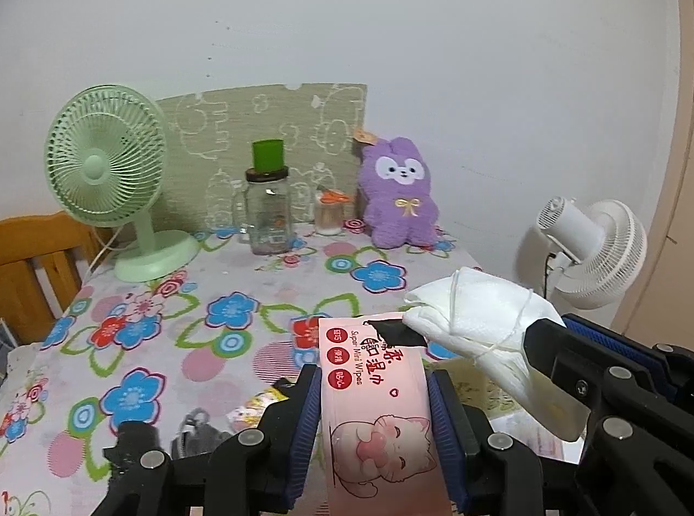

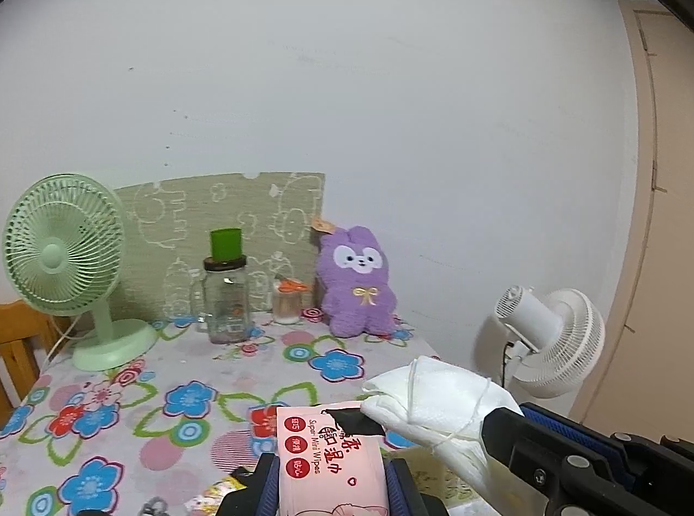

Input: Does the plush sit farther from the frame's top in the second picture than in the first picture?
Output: Yes
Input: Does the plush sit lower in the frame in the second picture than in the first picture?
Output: Yes
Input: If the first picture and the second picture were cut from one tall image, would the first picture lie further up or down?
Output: Down
